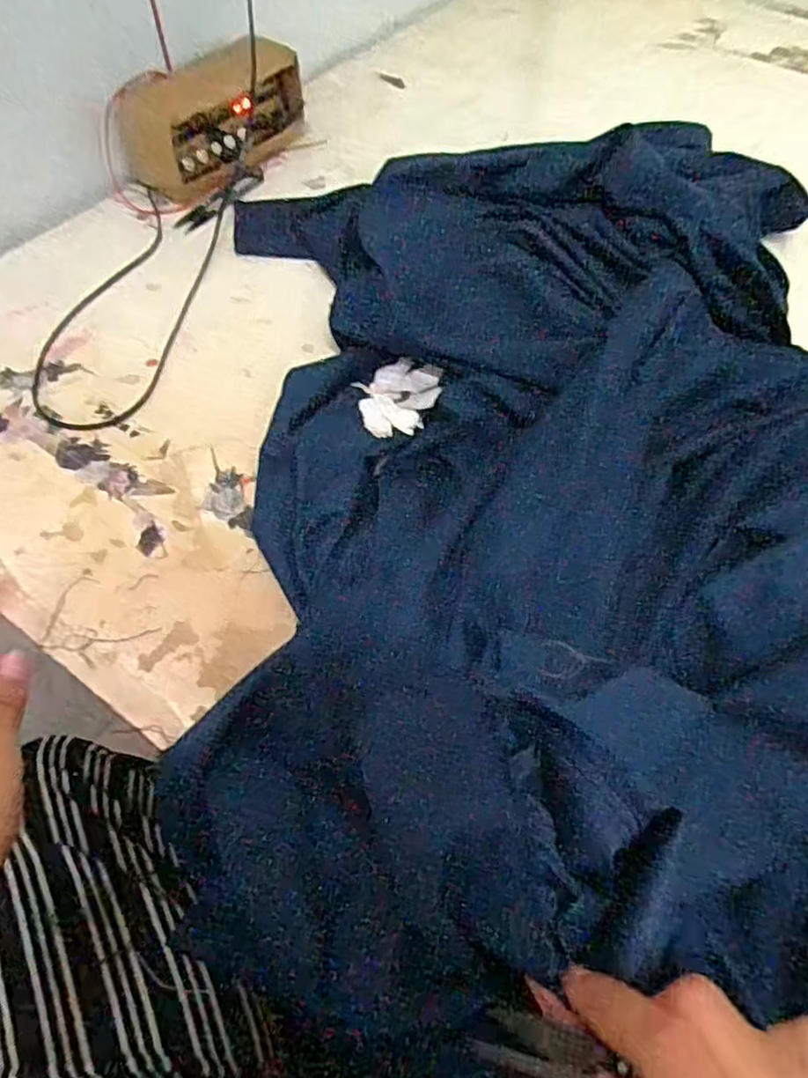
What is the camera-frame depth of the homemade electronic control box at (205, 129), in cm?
65.7
